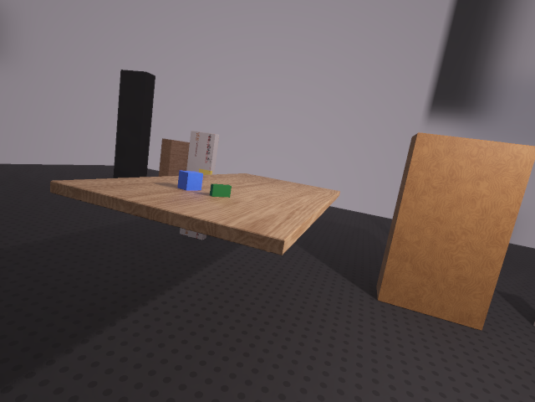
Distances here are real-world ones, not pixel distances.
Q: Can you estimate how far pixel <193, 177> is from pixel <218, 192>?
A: Approx. 0.097m.
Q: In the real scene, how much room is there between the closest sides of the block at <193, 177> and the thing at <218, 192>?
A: Approx. 0.069m.
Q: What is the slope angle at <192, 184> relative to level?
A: Approx. 90 deg.
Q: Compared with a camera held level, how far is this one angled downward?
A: Approx. 9 deg.
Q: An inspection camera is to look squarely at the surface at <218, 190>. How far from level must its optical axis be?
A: Approx. 0 deg.
